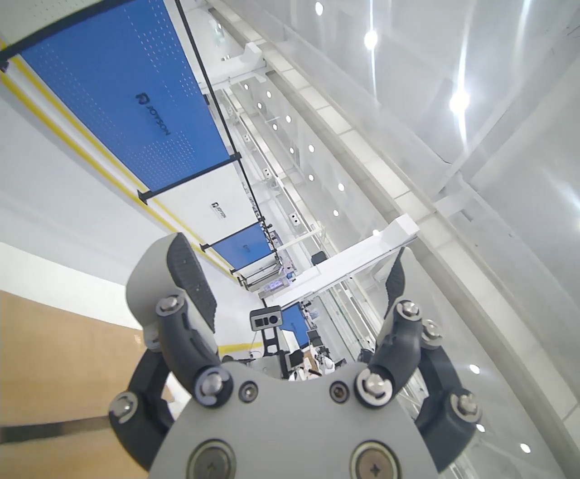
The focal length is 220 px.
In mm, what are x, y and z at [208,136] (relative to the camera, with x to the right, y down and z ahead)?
(-835, -989, 2037)

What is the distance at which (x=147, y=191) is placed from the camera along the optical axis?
224.4 cm

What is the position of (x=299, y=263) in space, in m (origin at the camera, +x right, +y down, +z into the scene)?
(0.157, 0.812, 7.298)

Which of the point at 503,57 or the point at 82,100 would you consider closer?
the point at 82,100

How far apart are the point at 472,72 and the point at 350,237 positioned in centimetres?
545.6

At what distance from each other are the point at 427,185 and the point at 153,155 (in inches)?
283.27

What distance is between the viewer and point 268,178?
7.795m

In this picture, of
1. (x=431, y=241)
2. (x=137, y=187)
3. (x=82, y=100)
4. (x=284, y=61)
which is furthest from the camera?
(x=284, y=61)

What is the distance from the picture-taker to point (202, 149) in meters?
2.126

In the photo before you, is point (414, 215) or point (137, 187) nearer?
point (137, 187)

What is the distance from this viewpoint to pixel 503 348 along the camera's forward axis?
5.589 meters

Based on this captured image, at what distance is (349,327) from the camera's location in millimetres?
7923

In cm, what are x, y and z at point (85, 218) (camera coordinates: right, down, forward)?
(-138.7, -13.7, 136.0)

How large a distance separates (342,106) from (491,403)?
35.792 feet

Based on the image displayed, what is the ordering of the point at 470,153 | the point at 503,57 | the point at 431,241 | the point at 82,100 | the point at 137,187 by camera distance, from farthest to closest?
the point at 431,241, the point at 470,153, the point at 503,57, the point at 137,187, the point at 82,100

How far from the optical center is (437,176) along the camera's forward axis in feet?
20.586

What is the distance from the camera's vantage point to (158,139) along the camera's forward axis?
1871mm

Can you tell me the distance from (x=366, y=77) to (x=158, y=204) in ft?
24.273

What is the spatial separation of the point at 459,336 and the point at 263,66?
41.704 feet

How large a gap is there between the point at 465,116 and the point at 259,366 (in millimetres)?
7027

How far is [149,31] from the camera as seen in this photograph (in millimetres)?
1287

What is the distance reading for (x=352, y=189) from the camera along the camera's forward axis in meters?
7.733

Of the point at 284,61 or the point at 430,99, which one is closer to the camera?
the point at 430,99
